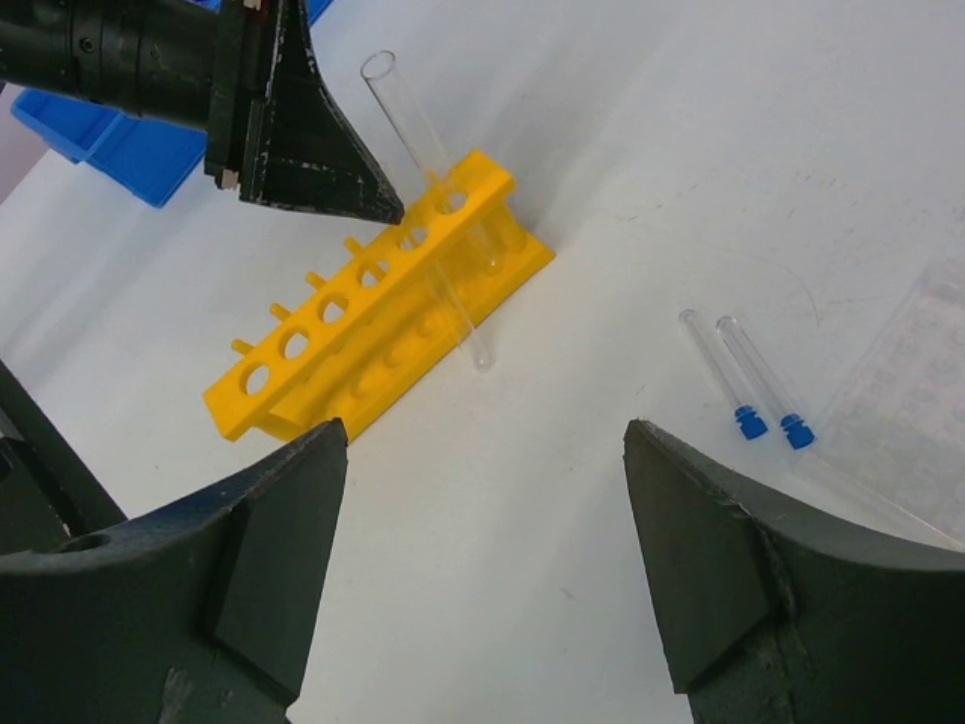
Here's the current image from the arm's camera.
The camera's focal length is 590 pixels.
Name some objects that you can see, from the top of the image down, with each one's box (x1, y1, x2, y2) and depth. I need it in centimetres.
- yellow test tube rack: [204, 151, 553, 440]; 41.2 cm
- blue-capped test tube: [679, 309, 767, 440]; 35.0 cm
- blue-capped test tube: [716, 315, 816, 449]; 34.1 cm

